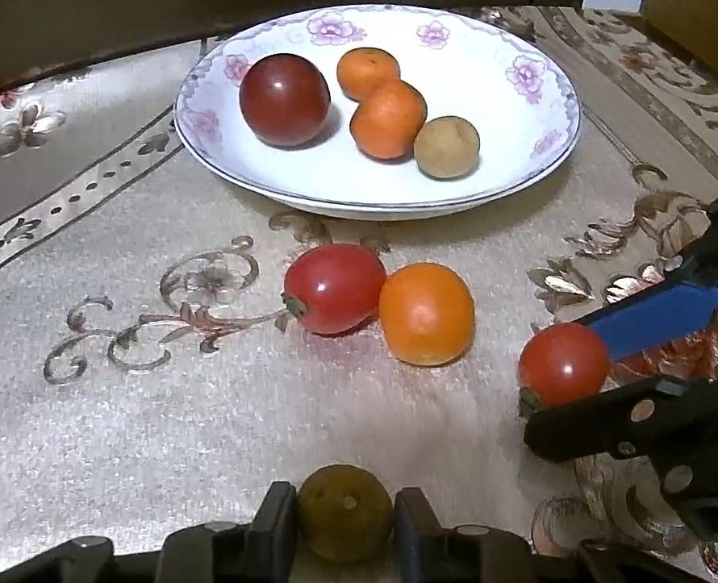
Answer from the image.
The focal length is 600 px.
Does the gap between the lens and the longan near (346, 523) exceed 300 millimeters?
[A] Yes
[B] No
[B]
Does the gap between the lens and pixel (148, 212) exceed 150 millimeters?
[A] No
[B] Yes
[B]
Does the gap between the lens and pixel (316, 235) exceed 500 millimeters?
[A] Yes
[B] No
[B]
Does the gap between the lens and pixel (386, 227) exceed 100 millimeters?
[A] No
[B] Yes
[B]
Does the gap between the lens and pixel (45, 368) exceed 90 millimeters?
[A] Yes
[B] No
[A]
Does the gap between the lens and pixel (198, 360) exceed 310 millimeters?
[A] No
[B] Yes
[A]
